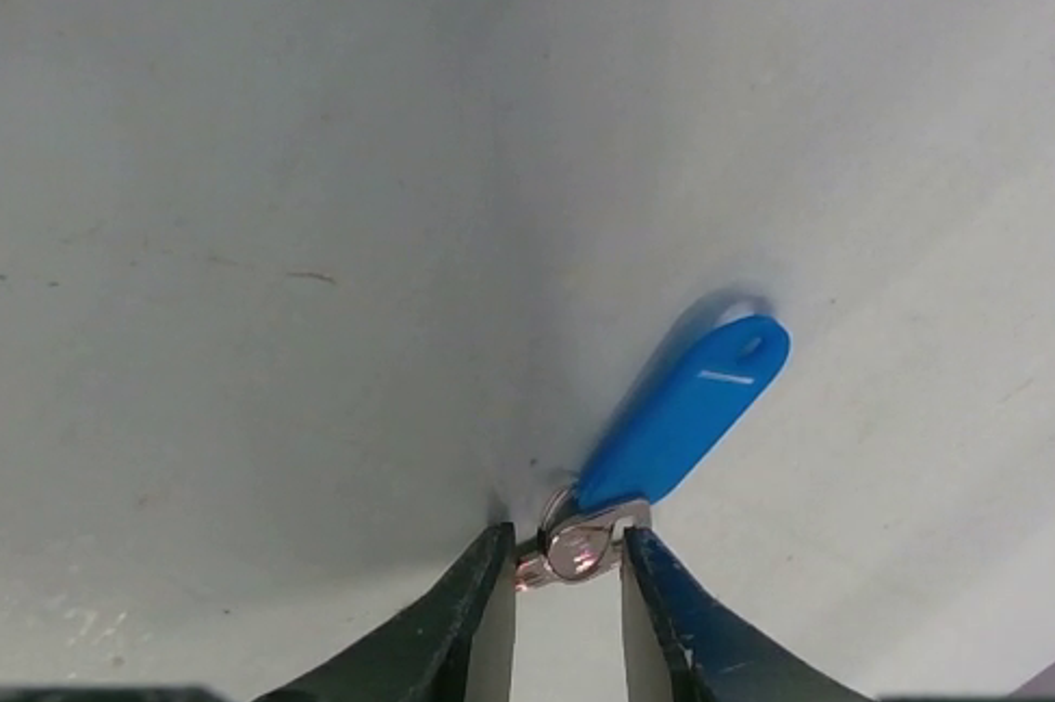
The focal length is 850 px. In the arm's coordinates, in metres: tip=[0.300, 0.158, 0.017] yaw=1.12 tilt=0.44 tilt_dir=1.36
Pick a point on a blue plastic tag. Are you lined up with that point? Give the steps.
Blue plastic tag: at (696, 401)
Where the gripper would land: (563, 532)
Offset right in the picture ≈ 0.023 m
Offset up in the picture ≈ 0.023 m
Picture right, in the arm's axes = (cos(yaw), sin(yaw)) = (cos(1.12), sin(1.12)) = (0.436, 0.900)
Picture up, in the arm's axes = (-sin(yaw), cos(yaw)) = (-0.900, 0.436)
Move = offset right × picture right + offset up × picture up = 0.023 × (0.436, 0.900) + 0.023 × (-0.900, 0.436) = (-0.011, 0.031) m
Target = tip + move = (0.300, 0.158) + (-0.011, 0.031) = (0.289, 0.189) m
Distance to move = √((-0.011)² + 0.031²) = 0.033 m
Lined up (within 0.02 m)? 0.033 ≥ 0.02, so no
